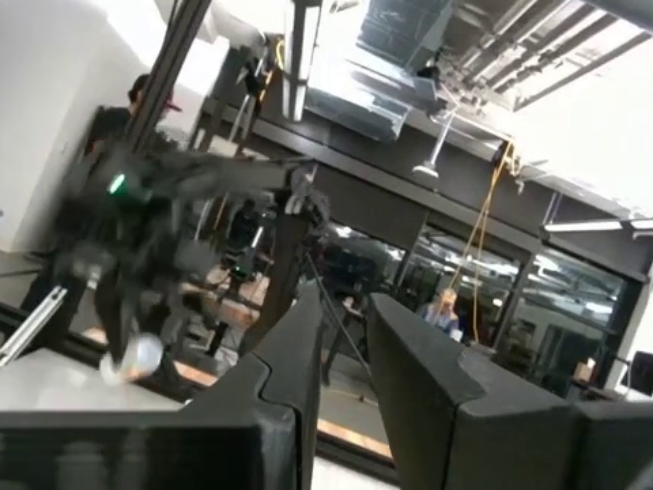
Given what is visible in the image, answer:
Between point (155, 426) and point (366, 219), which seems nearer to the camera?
point (155, 426)

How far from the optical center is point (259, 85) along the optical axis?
4.275 metres

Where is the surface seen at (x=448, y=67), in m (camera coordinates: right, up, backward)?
(0.984, 1.438, -3.589)

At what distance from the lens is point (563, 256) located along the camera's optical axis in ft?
15.171

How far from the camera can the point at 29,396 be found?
58.7cm

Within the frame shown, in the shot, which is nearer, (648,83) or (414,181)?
(648,83)

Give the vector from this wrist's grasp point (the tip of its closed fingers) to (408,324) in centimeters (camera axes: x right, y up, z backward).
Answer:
(1.0, 0.2, 2.0)

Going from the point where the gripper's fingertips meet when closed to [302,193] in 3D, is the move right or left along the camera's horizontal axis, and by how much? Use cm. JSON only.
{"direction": "left", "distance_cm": 4.6}

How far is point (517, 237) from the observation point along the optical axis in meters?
4.605

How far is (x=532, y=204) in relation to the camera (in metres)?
4.629

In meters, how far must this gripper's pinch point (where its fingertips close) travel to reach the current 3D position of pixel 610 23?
3.310

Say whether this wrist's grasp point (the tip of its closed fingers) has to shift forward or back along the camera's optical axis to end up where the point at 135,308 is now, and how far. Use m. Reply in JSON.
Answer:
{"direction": "forward", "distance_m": 0.328}

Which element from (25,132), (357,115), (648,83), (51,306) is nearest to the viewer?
(51,306)

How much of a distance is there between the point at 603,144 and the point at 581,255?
4.294ft

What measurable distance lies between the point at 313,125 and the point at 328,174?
0.522 metres

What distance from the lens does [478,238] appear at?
4584 mm

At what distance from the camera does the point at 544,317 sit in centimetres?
458.6

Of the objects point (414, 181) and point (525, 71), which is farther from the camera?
point (414, 181)

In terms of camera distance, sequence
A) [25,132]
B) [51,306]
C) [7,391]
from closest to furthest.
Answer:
[7,391], [51,306], [25,132]

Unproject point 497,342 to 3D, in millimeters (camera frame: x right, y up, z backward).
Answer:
(1735, -990, -4546)

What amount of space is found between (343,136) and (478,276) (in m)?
1.989

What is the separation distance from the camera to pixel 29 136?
11.594ft

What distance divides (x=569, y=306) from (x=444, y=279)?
1.332m

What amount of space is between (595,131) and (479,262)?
5.163 feet

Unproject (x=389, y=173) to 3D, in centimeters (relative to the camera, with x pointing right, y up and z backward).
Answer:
(64.4, 73.2, -455.0)

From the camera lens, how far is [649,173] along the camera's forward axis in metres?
3.862

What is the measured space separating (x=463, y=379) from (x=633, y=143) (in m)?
4.394
